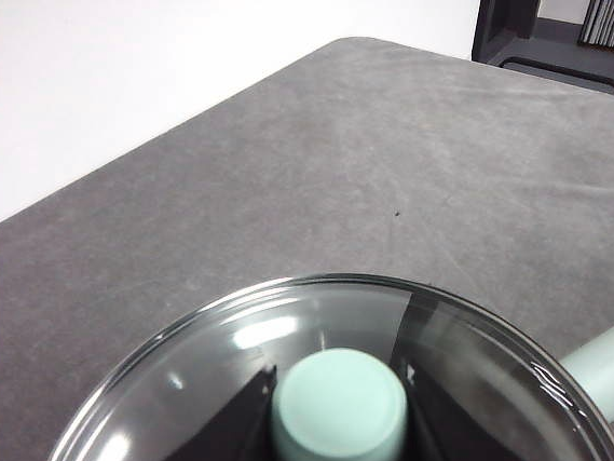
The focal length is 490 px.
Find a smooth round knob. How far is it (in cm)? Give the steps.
Location: (339, 405)
Edge pixels: (272, 421), (406, 421)
Span in the image = 406 - 272 = 134 px
Actual span ≈ 2.8 cm
Distance from the camera = focal length × actual span / span in the image = 490 × 2.8 / 134 = 10.2 cm
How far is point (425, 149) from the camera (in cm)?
53.1
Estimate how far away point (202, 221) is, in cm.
43.8
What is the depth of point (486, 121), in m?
0.577
